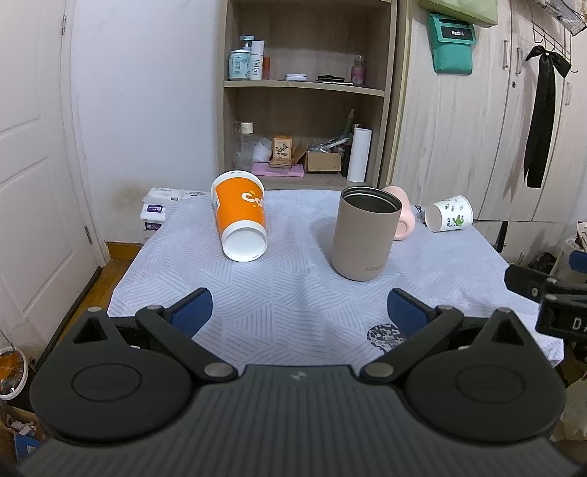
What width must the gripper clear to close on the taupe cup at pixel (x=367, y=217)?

69 millimeters

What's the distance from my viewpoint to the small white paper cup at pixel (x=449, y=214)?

432 millimeters

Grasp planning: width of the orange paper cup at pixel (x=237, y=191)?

66 millimeters

